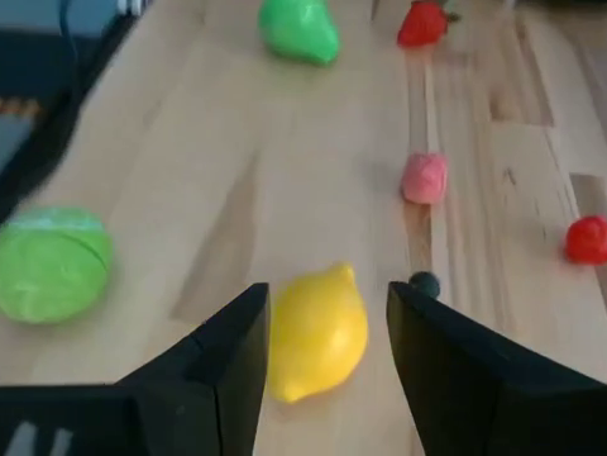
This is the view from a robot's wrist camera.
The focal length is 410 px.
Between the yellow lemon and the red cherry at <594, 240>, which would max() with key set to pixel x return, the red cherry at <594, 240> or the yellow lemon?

the red cherry

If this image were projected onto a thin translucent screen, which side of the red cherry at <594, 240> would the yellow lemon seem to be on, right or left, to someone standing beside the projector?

left

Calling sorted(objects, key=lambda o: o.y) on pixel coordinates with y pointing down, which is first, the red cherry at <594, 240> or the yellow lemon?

the red cherry

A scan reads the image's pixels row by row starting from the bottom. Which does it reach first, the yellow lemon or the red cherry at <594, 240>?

the yellow lemon

